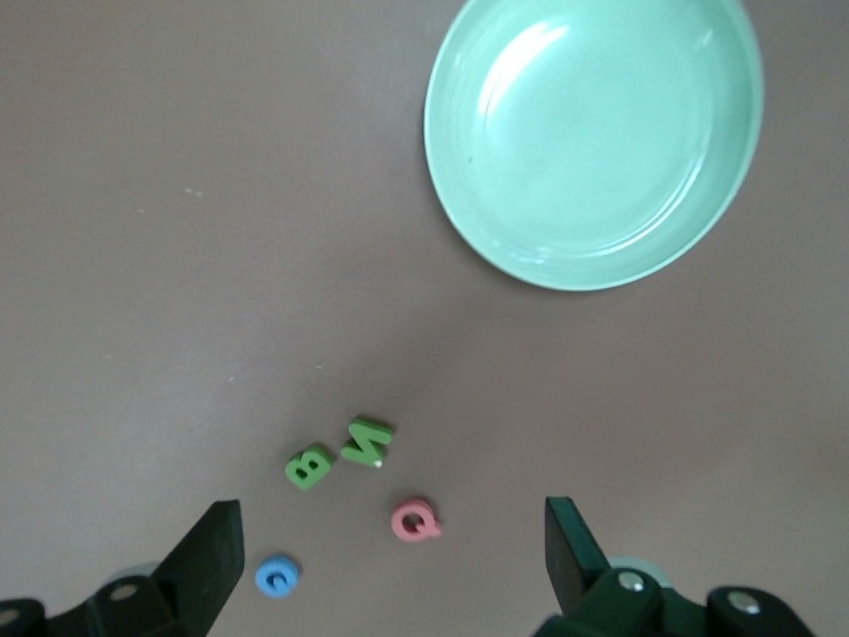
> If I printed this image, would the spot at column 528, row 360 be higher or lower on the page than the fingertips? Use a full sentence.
The spot at column 528, row 360 is higher in the image.
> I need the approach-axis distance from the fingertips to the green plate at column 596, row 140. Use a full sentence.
The gripper's remaining advance to be level with the green plate at column 596, row 140 is 180 mm.
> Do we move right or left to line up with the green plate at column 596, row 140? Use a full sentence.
With the gripper as reference, the green plate at column 596, row 140 sits to the right.
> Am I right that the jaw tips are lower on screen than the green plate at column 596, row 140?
Yes.
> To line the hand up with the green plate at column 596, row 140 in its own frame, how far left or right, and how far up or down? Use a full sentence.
Aligning the claw with the green plate at column 596, row 140 in the gripper frame takes 120 mm to the right and 155 mm up.
